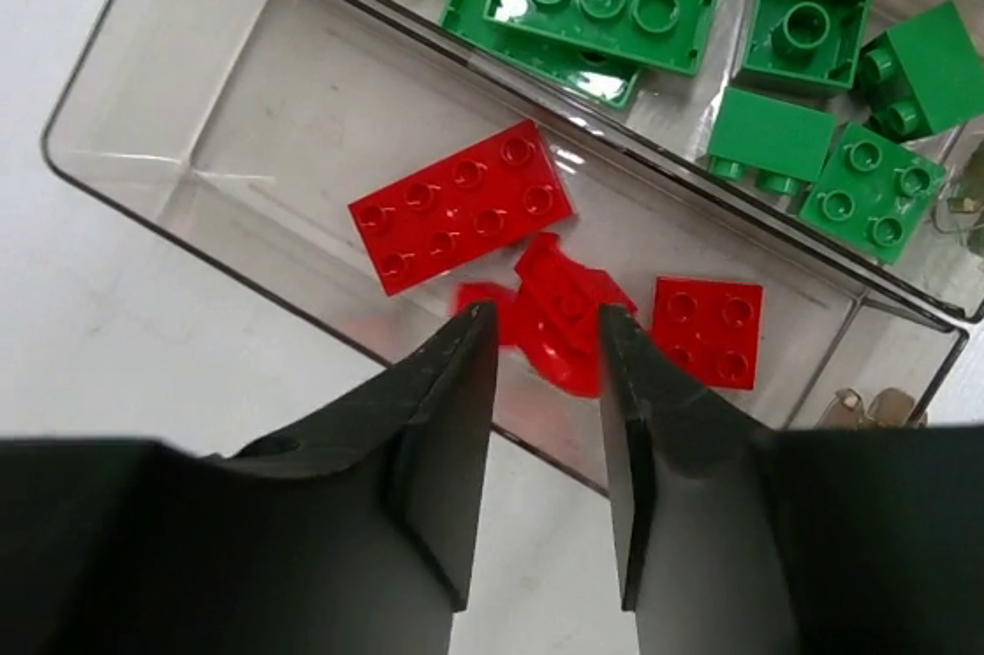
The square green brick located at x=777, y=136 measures 31 millimetres across.
